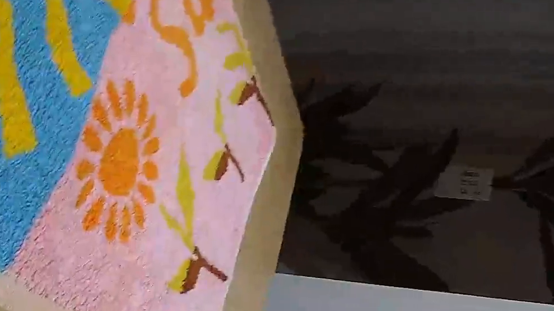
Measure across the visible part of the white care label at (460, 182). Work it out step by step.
True size ≈ 12.2 cm
Opposite edges: (437, 180), (492, 185)
Size in the image = √((492 - 437)² + (185 - 180)²) = 55 px
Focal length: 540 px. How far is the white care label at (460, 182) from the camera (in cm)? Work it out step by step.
Depth = focal length × true size / size in the image = 540 × 12.2 / 55 = 119.8 cm
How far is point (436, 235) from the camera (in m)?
1.270
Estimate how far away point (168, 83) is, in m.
0.349
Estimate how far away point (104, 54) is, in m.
0.281
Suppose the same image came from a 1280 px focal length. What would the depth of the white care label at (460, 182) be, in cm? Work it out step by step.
Depth = focal length × true size / size in the image = 1280 × 12.2 / 55 = 283.9 cm
